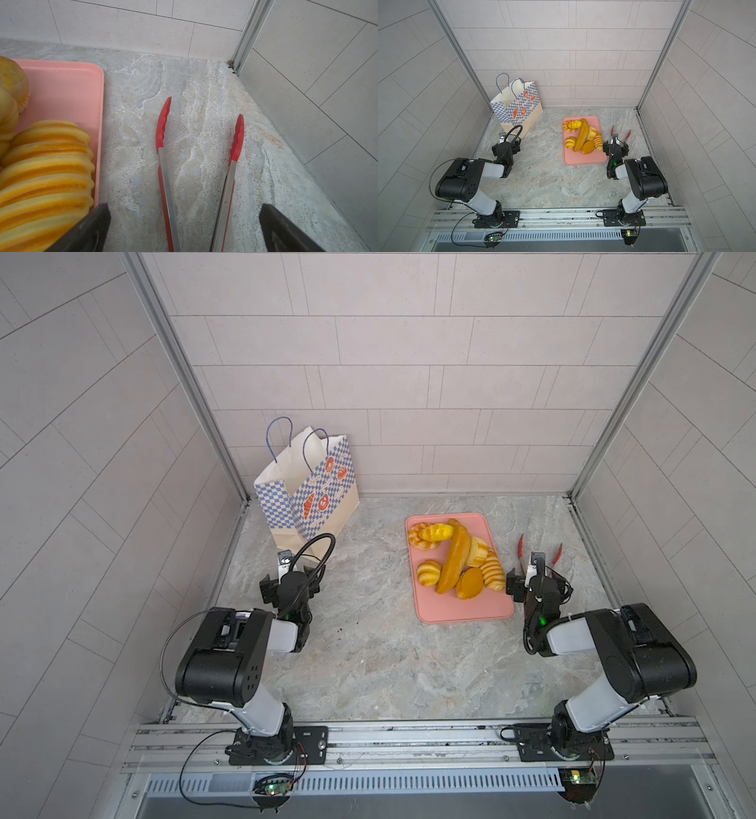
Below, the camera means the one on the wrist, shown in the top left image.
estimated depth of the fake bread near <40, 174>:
122 mm.
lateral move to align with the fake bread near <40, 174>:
112 mm left.
